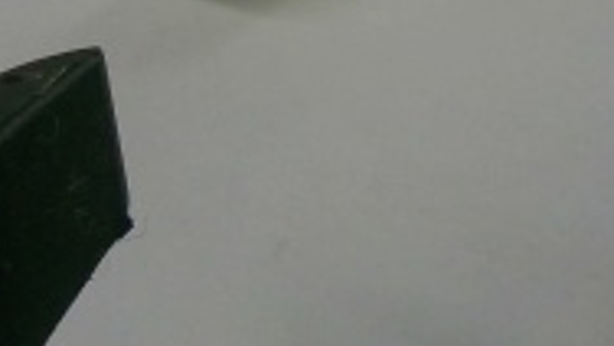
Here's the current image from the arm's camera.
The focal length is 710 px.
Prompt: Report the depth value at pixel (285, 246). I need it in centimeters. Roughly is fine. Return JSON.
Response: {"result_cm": 18}

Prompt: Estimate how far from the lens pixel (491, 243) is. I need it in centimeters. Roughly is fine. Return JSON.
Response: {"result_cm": 17}

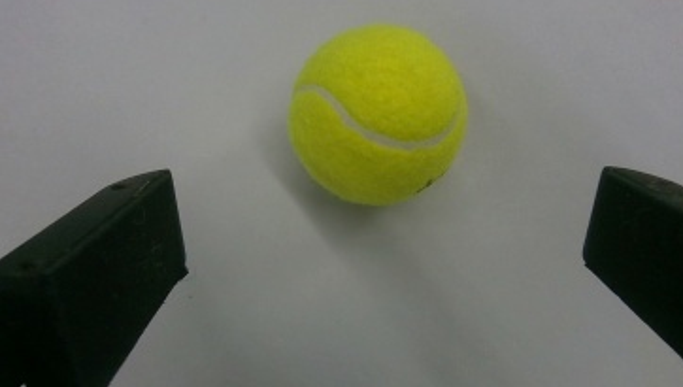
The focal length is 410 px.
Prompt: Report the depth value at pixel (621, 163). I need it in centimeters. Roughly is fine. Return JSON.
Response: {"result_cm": 19}

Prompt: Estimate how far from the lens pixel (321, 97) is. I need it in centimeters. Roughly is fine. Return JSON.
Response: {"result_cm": 13}

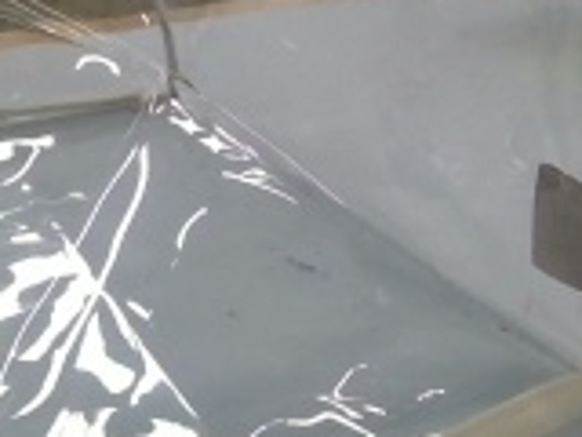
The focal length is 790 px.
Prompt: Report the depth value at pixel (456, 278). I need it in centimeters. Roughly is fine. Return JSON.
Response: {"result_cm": 27}

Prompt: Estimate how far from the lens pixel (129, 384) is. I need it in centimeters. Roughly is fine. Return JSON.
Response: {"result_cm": 21}

